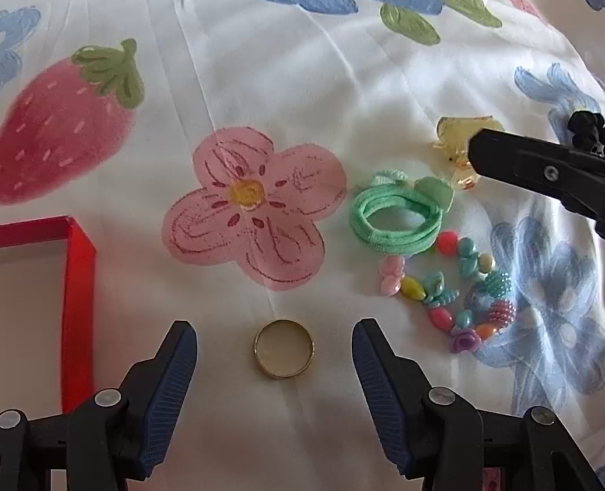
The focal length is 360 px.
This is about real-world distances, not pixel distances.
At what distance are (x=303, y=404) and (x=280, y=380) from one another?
0.013 meters

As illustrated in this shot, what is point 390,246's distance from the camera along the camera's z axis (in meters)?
0.143

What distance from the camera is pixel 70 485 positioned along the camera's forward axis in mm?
45

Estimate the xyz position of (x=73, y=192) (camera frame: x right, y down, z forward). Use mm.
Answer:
(-113, -26, 150)

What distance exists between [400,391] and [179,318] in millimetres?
89

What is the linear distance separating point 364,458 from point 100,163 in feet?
0.589

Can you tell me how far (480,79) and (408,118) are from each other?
0.098 metres

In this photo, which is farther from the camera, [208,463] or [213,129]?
[213,129]

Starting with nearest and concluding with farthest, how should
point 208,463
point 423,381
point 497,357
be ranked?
point 423,381 → point 208,463 → point 497,357

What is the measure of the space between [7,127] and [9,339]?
0.454 ft

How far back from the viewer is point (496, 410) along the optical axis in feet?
0.422

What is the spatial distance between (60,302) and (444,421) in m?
0.147

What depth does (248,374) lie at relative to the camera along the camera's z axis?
0.418 ft

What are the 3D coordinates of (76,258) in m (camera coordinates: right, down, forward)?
(-0.085, 0.005, 0.116)

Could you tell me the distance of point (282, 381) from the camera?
12.8 centimetres

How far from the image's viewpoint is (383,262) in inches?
5.96

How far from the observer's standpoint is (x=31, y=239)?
0.404ft

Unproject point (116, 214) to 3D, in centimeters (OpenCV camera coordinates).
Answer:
(-8.4, -1.4, 14.8)

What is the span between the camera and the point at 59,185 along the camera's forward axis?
0.152m

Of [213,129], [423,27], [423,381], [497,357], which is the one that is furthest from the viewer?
[423,27]

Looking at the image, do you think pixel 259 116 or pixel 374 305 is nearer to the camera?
pixel 374 305

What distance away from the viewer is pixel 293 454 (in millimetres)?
116

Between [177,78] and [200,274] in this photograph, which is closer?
[200,274]
